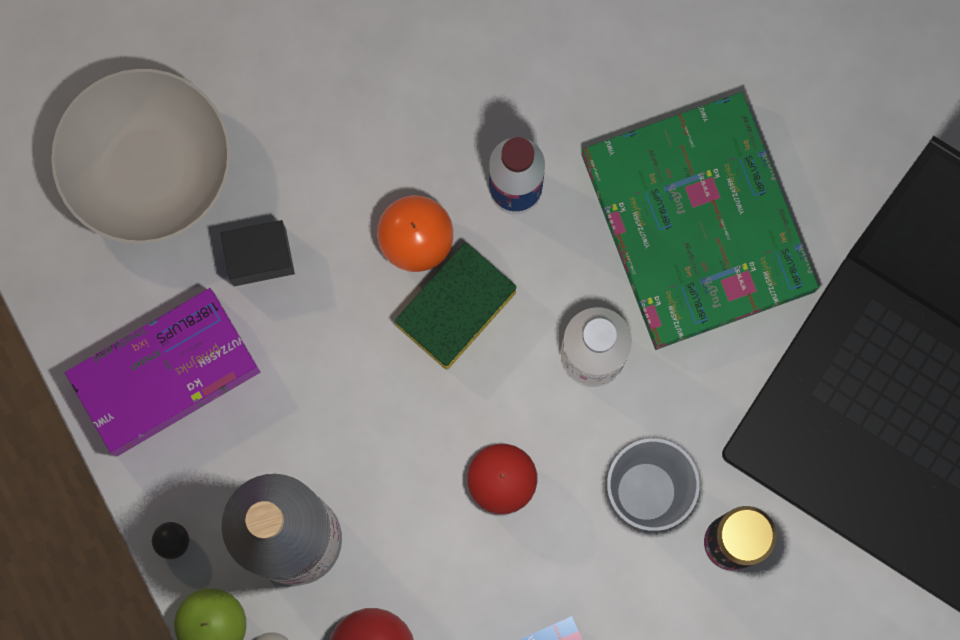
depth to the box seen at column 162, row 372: 212 centimeters
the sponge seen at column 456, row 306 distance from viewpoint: 213 centimeters
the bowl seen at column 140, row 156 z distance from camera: 219 centimeters
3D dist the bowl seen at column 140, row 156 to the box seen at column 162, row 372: 22 centimeters
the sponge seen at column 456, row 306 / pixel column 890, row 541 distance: 47 centimeters
